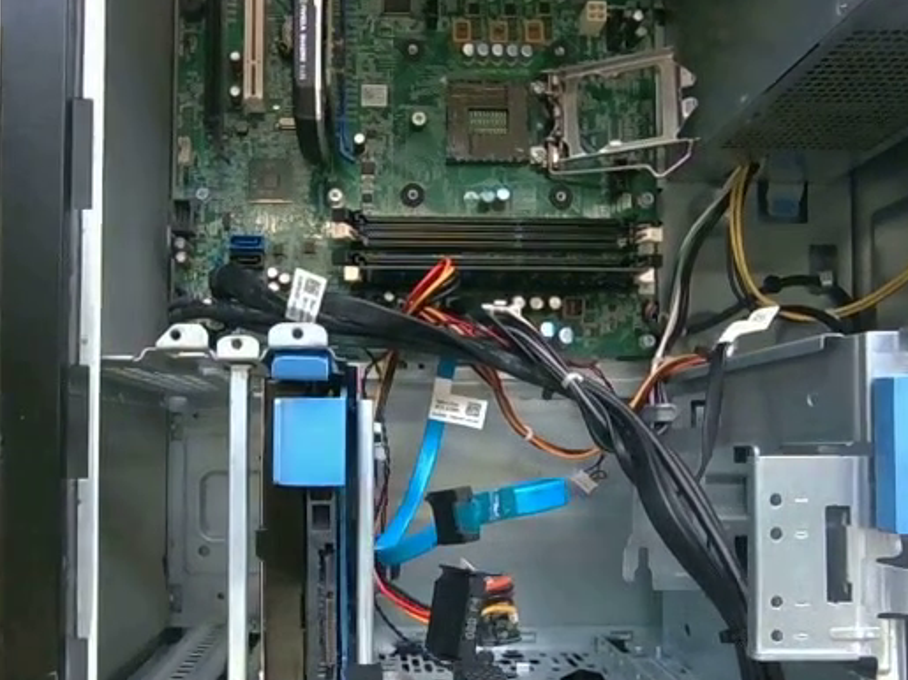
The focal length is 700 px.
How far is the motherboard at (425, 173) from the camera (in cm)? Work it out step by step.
True span: about 24.2 cm
Opposite edges: (173, 168), (656, 178)
Span in the image = sqrt((656 - 173)^2 + (178 - 168)^2) = 483 px
Distance from the camera = focal length * true span / span in the image = 700 * 24.2 / 483 = 35.1 cm
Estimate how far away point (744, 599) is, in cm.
23.3
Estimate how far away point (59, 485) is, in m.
0.190
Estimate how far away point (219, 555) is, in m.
0.358
